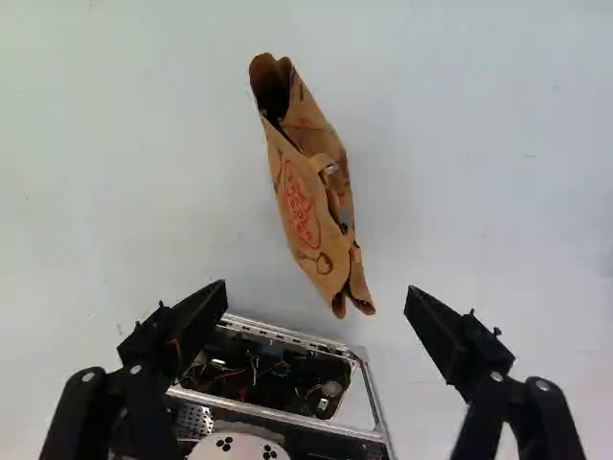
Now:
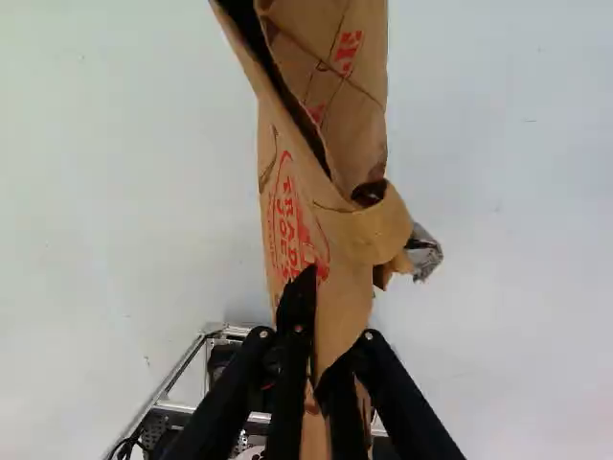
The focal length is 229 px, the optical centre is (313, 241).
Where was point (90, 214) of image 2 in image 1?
[77, 172]
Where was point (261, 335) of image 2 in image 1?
on the gripper
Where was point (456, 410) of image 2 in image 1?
[412, 414]
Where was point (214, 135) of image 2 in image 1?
[219, 112]
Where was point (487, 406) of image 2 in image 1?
[441, 414]
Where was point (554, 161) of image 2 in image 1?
[547, 199]
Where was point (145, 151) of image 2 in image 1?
[144, 116]
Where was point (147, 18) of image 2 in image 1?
out of view
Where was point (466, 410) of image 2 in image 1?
[422, 415]
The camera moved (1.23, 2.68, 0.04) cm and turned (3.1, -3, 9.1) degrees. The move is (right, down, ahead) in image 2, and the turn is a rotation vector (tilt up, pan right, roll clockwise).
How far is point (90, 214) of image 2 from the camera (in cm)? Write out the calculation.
Same point in image 1: (77, 172)
Lens distortion: small
With the camera's turn undone = (77, 172) rotated by (-3.1, 3, -9.1) degrees = (96, 223)
Disparity in y = 223 - 214 = 9 px, too small to triangulate
Estimated depth ~ 66.5 cm
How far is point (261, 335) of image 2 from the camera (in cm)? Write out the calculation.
Same point in image 1: it moves with the camera, so can't triangulate
Estimated depth ~ 12.7 cm
